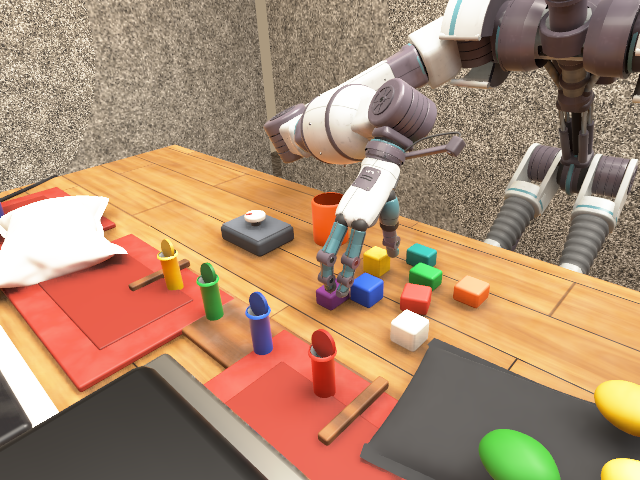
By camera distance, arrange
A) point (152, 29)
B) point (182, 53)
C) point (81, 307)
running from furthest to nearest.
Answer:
point (182, 53) → point (152, 29) → point (81, 307)

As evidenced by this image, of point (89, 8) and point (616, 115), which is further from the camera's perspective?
point (89, 8)

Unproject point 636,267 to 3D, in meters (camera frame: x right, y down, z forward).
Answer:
(1.289, 0.112, 1.817)

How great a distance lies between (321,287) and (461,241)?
1.120ft

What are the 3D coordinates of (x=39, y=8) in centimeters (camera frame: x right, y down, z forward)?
(-123.5, -101.9, 196.4)

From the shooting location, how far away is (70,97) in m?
2.16

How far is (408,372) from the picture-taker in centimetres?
60.2

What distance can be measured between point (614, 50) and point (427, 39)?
37.1 cm

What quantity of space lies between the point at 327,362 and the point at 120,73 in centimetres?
227.6

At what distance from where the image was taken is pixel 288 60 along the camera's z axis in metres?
2.72

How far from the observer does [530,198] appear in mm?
1244

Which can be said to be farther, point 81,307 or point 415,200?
point 415,200

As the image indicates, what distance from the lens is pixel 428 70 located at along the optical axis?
1025 mm

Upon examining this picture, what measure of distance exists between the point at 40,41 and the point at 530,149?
2.09 metres

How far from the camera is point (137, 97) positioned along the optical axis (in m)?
2.39

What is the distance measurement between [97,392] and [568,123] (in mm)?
1265

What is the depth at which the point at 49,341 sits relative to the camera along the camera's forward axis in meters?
0.68

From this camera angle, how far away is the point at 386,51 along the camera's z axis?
2.23 metres

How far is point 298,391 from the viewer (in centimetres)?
56.2

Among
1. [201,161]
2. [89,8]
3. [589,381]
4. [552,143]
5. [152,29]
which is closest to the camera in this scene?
[589,381]

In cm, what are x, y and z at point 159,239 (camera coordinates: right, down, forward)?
(-35.2, -0.1, 98.0)

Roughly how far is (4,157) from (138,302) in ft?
5.85

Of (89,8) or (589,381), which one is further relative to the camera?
(89,8)
